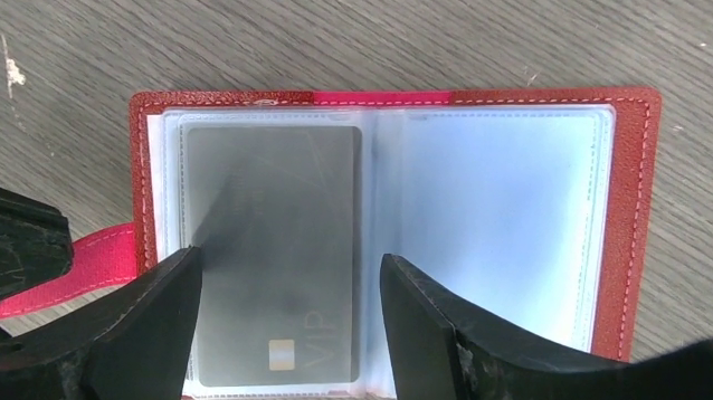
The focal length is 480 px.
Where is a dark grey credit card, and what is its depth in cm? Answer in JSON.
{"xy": [271, 180], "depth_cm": 15.1}
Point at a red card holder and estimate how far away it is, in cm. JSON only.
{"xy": [116, 255], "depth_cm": 15.8}
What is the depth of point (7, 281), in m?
0.122
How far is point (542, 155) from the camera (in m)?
0.145
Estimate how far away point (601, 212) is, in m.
0.147
